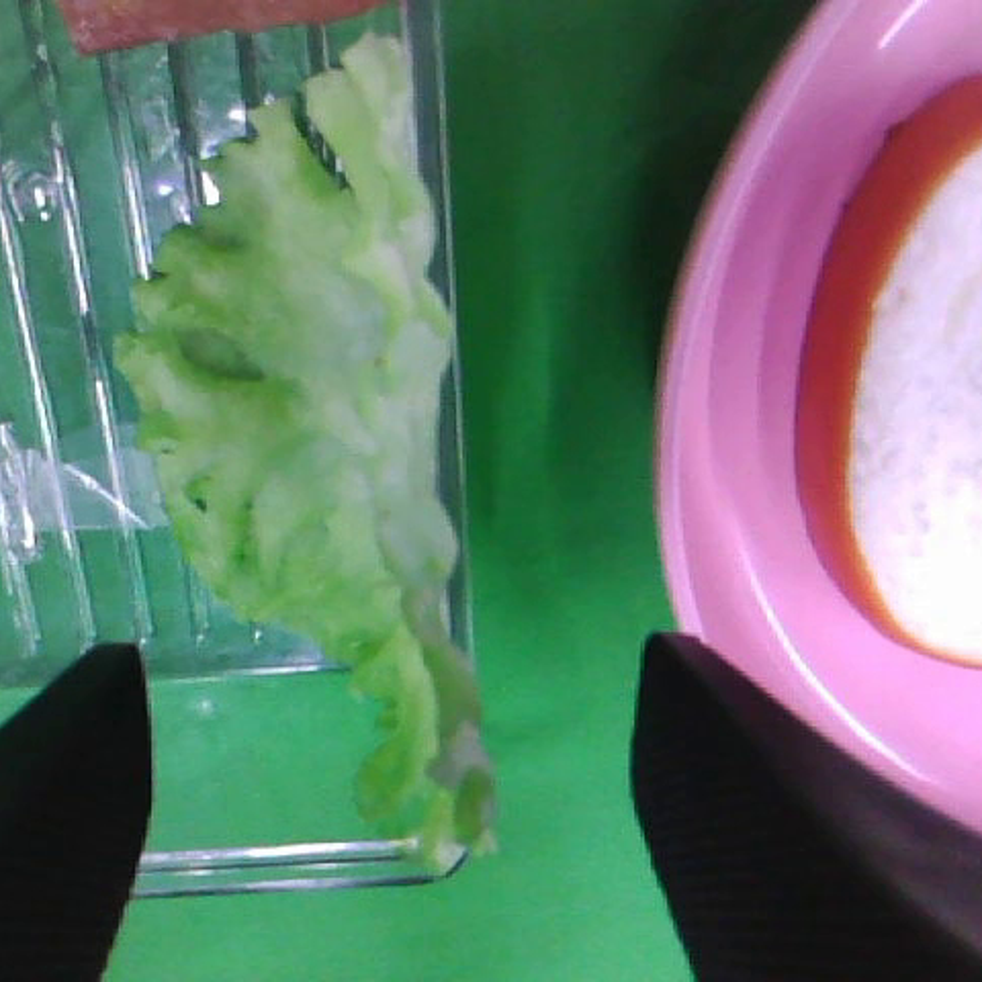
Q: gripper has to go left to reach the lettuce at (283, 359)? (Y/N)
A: Y
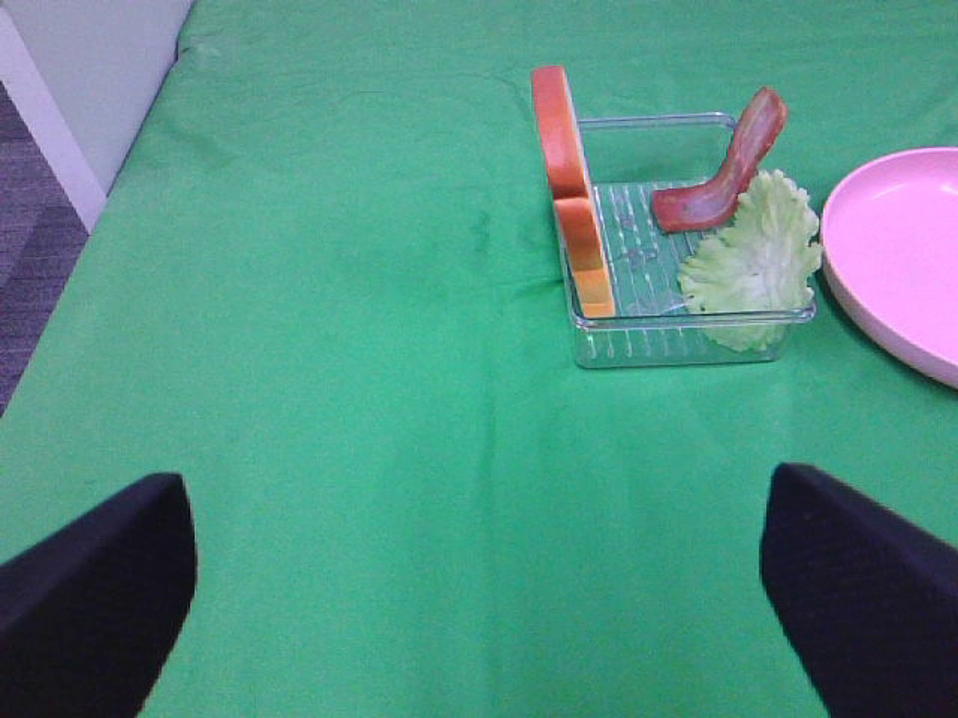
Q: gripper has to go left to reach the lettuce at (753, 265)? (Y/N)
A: N
